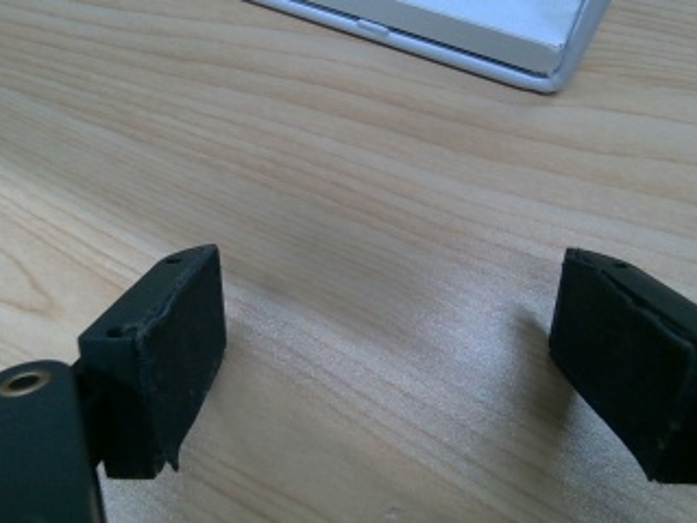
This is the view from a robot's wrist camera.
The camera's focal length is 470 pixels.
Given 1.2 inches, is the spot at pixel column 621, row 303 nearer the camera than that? no
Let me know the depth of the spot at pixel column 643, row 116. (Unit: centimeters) around 13.5 centimeters
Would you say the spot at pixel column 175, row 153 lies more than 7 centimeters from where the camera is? yes
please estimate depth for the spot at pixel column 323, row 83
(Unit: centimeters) around 14.0 centimeters
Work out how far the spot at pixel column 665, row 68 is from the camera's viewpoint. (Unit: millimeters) around 144 millimeters
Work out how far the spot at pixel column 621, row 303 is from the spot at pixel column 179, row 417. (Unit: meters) around 0.070 meters
